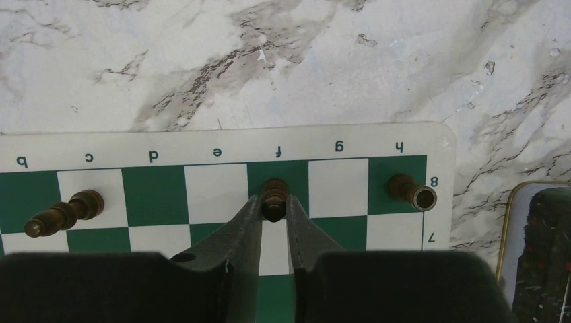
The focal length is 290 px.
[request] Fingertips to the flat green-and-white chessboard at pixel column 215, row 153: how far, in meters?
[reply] 0.050
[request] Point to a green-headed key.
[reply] No green-headed key in view
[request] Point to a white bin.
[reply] White bin not found
